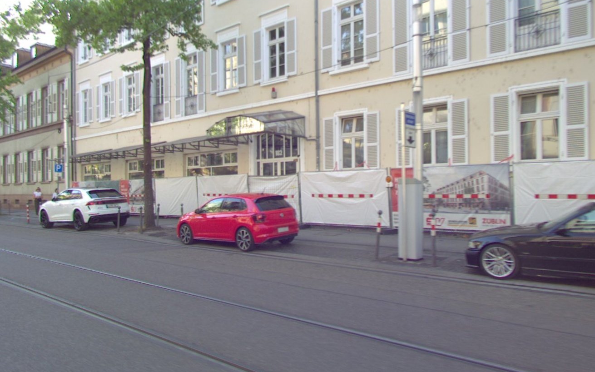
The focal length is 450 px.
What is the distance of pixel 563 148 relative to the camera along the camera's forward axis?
38.7 ft

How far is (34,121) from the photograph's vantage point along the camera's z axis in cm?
3422

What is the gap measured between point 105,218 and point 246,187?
5.76 metres

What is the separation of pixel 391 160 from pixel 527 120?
4.09m

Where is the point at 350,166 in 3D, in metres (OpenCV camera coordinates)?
(2.12, -0.78, 18.41)

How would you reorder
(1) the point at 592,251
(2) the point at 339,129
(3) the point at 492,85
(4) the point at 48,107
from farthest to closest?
(4) the point at 48,107 → (2) the point at 339,129 → (3) the point at 492,85 → (1) the point at 592,251

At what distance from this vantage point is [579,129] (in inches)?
455

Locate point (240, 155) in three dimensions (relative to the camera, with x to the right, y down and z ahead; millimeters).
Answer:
(-2474, -1299, 19498)

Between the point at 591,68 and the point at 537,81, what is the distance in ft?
3.91

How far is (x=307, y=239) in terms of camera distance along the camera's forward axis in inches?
547

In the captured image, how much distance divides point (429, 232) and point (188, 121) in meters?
15.7

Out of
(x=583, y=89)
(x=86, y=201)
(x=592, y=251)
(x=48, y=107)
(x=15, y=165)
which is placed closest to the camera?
(x=592, y=251)

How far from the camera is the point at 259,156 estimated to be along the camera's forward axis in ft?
62.9

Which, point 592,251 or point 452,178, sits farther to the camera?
point 452,178

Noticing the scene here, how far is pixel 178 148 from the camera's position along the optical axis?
22.4 meters

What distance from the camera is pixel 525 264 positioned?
7608 mm

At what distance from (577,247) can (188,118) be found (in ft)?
58.7

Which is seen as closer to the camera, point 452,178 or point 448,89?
point 452,178

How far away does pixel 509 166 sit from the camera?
11.8 m

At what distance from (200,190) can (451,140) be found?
1099 cm

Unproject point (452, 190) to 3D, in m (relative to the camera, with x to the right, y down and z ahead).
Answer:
(4.31, 0.11, 12.81)

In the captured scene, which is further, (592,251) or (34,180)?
(34,180)

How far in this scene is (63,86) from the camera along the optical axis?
31.4 meters
